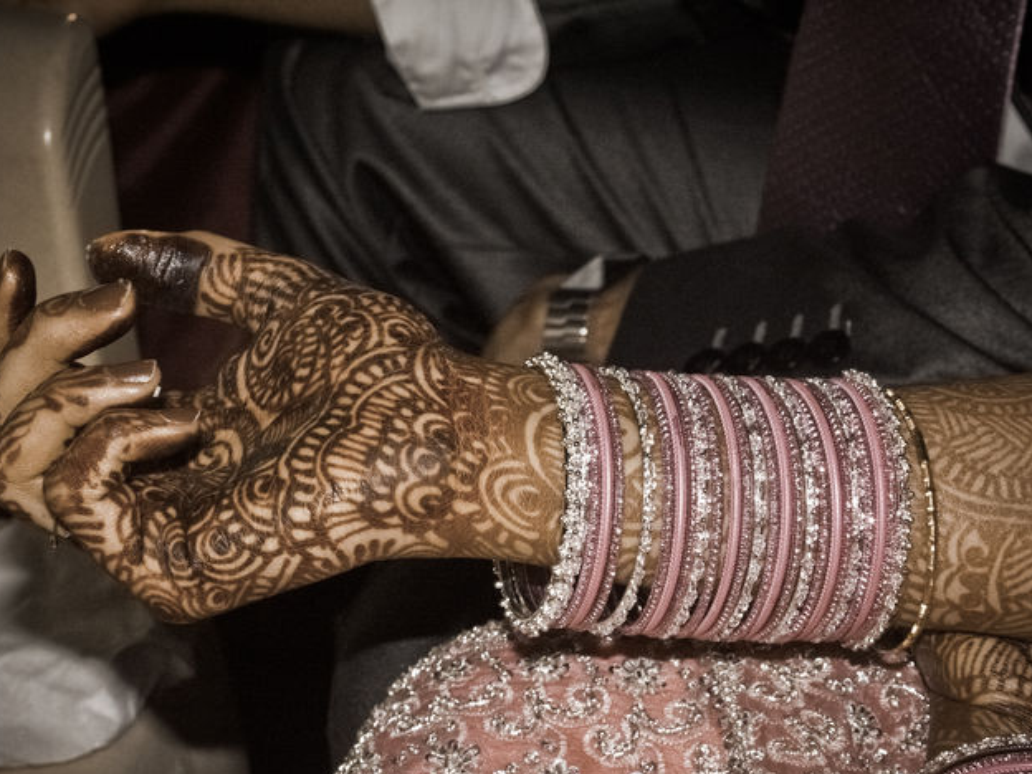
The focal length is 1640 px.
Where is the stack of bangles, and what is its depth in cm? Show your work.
Position in the image: (726, 510)
Opposite edges: (498, 566), (931, 500)
Size in the image = √((931 - 498)² + (566 - 500)²) = 438 px
True size ≈ 11.0 cm
Depth = focal length · true size / size in the image = 1640 · 11.0 / 438 = 41.2 cm
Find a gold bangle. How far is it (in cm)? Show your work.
Position in the image: (930, 518)
Opposite edges: (890, 389), (913, 644)
Size in the image = √((913 - 890)² + (644 - 389)²) = 256 px
True size ≈ 6.6 cm
Depth = focal length · true size / size in the image = 1640 · 6.6 / 256 = 42.3 cm
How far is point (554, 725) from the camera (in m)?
0.435
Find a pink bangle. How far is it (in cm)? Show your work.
Position in the image: (735, 515)
Opposite edges: (725, 637), (728, 379)
Size in the image = √((728 - 725)² + (637 - 379)²) = 258 px
True size ≈ 6.5 cm
Depth = focal length · true size / size in the image = 1640 · 6.5 / 258 = 41.3 cm
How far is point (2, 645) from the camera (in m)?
0.550
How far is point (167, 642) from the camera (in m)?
0.560
